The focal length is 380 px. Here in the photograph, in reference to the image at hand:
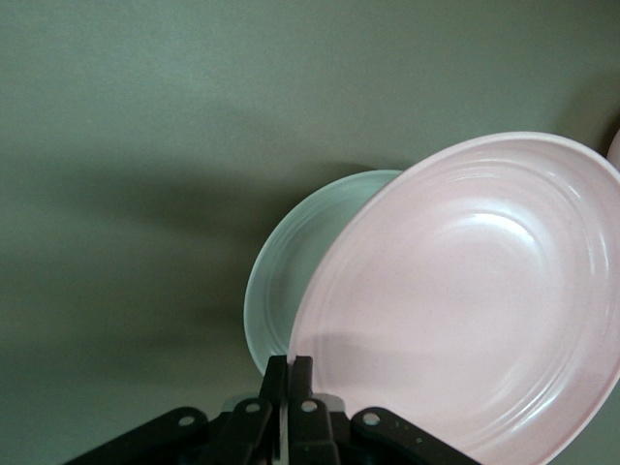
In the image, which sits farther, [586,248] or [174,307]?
[174,307]

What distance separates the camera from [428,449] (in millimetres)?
95

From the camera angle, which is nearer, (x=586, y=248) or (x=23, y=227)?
(x=586, y=248)

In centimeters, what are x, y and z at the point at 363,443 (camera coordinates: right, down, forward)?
(1.4, 5.8, 10.5)

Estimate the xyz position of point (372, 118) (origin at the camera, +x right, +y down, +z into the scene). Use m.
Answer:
(0.043, -0.085, 0.271)

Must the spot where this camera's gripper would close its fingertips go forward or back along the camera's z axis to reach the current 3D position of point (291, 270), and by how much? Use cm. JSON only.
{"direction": "forward", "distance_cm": 11.0}

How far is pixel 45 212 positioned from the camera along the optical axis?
0.22 metres

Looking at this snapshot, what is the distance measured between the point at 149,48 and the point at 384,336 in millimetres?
206

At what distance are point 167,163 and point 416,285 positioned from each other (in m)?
0.17

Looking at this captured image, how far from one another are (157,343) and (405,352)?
181mm

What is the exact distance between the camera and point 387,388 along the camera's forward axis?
17.8 centimetres

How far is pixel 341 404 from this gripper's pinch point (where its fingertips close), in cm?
2.5

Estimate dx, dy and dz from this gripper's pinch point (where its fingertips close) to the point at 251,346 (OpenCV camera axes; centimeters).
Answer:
(-3.4, 1.7, 10.7)

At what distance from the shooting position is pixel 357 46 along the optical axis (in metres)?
0.25

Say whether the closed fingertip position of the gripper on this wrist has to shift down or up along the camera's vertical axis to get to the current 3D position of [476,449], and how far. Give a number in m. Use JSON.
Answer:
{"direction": "down", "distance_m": 0.051}

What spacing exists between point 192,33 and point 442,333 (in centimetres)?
21.8

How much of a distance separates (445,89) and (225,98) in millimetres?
163

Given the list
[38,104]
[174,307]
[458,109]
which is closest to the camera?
[38,104]

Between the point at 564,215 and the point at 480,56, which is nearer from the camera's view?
the point at 564,215

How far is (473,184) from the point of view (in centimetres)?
15.5

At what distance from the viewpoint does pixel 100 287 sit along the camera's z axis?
0.803ft

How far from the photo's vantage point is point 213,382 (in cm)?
29.0

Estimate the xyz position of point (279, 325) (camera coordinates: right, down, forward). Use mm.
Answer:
(-25, 67, 283)

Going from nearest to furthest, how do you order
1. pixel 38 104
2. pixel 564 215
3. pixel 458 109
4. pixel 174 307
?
1. pixel 564 215
2. pixel 38 104
3. pixel 174 307
4. pixel 458 109

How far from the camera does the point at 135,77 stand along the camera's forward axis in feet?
0.72

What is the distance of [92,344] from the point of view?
0.25m

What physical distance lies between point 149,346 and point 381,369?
0.573 ft
